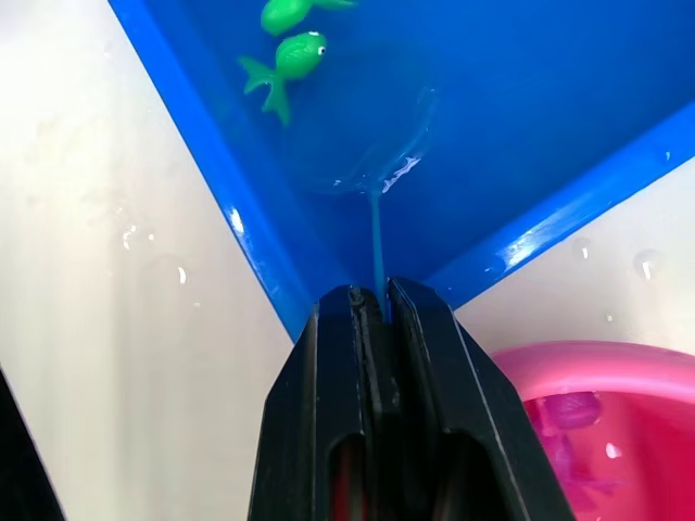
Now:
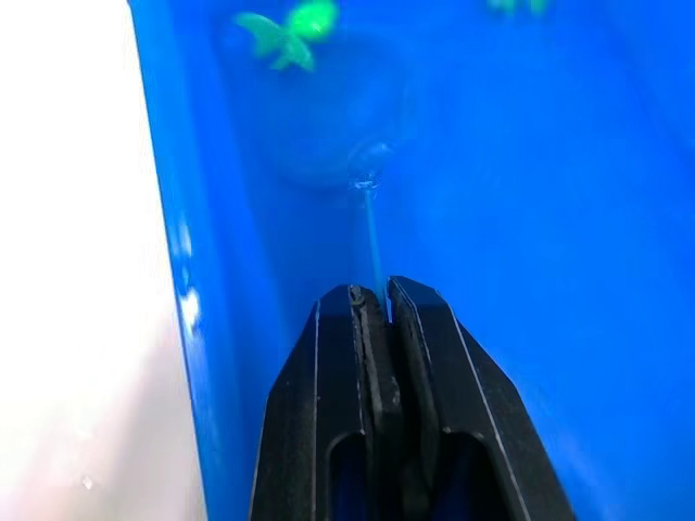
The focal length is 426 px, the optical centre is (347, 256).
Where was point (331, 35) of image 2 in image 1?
out of view
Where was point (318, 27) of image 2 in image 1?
out of view
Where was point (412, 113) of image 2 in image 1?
out of view
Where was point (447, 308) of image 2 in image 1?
on the gripper
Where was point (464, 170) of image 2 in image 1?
out of view
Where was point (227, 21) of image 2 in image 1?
out of view
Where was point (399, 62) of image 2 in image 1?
out of view
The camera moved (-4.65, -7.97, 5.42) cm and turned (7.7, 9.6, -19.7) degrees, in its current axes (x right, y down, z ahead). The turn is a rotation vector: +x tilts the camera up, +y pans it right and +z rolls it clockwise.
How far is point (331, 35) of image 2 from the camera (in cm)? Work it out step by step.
In image 1: out of view, so can't triangulate
Depth by eye ≈ 15.6 cm
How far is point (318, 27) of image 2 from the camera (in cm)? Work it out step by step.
In image 1: out of view, so can't triangulate
Depth by eye ≈ 15.4 cm
